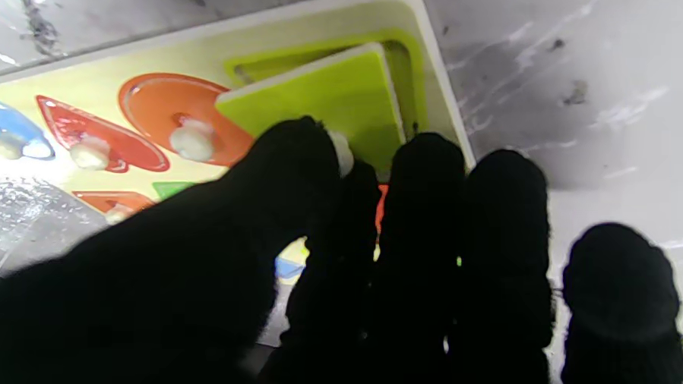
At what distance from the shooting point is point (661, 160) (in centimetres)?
10.3

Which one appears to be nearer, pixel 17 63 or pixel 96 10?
pixel 96 10

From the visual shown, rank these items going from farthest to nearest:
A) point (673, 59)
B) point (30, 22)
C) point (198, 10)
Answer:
point (30, 22)
point (198, 10)
point (673, 59)

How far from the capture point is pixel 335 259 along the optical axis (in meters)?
0.123

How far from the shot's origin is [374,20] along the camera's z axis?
9.0 centimetres

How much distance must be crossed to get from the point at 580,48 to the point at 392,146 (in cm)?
5.1

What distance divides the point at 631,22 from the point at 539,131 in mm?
34

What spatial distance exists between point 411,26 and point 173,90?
0.255ft

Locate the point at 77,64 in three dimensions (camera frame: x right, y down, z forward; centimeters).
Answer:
(-8.2, -4.0, 13.3)

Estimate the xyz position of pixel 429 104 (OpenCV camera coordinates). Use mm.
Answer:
(22, -22, 103)

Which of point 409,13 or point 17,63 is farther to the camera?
point 17,63

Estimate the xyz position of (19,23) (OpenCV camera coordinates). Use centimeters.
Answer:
(-9.7, -5.1, 12.8)

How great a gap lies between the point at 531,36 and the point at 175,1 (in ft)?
0.275

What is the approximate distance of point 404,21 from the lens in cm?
8.8

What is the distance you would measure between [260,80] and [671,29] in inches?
3.63

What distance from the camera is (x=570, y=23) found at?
8.1 centimetres

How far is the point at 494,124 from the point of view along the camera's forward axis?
4.28 inches

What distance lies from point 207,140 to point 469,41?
0.088m

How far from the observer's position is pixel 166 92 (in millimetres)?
131

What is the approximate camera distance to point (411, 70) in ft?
0.317

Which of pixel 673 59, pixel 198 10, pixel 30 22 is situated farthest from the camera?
pixel 30 22

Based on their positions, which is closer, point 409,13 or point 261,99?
point 409,13

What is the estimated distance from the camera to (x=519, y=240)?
9.2 cm
